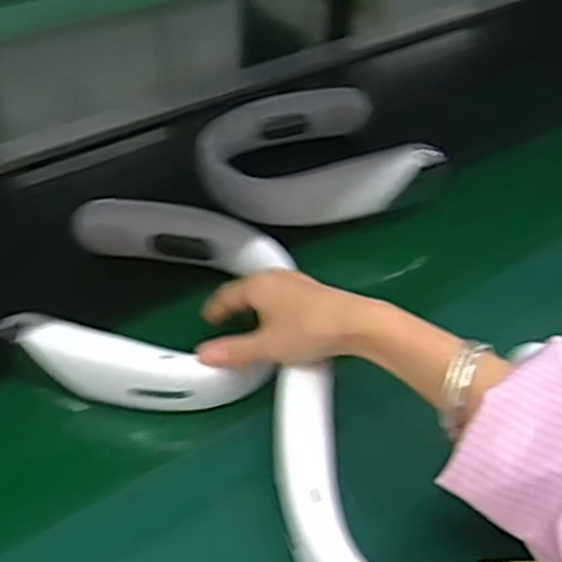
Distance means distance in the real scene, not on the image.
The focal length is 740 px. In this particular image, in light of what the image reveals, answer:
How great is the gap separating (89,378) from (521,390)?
0.28 m

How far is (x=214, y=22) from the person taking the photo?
1.85m

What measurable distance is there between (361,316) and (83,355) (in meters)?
0.20

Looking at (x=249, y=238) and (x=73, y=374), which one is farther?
(x=249, y=238)

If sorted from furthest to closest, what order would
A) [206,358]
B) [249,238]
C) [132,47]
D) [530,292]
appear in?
[132,47] > [530,292] > [249,238] > [206,358]

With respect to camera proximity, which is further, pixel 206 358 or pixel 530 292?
pixel 530 292

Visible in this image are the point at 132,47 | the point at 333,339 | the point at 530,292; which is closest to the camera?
the point at 333,339

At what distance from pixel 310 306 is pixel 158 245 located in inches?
8.55

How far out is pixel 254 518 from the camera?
45.5 centimetres

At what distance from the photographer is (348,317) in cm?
43.9

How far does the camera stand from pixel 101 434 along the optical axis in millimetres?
551

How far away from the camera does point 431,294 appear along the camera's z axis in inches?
31.28

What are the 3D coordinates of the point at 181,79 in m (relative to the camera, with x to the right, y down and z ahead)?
(-0.257, -0.519, 1.905)

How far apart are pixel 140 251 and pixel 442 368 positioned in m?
0.31

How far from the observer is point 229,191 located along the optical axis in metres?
0.71

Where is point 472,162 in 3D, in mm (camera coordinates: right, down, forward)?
(383, -238, 1526)

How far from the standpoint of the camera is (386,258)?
31.87 inches

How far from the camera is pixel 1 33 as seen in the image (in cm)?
161.7

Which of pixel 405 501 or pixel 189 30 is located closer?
pixel 405 501

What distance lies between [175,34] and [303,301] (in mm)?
1545

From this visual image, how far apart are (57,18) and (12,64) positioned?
5.83 inches

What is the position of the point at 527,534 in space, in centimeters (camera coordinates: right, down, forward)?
(11.8, 12.2, 36.3)

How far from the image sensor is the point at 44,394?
0.55 metres
